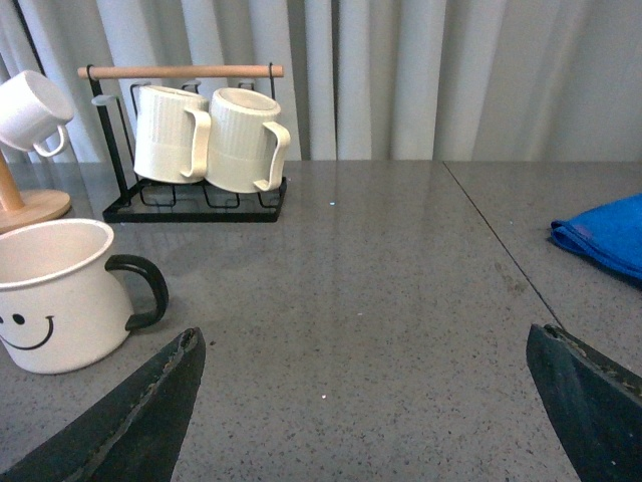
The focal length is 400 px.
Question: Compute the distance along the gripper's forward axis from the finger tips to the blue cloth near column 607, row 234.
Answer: 12 in

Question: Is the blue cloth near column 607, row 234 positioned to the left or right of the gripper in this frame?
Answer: right

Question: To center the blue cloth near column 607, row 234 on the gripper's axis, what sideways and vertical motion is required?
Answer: 12 in right; 5 in down

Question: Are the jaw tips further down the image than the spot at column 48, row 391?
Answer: no

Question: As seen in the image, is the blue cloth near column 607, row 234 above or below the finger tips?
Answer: above

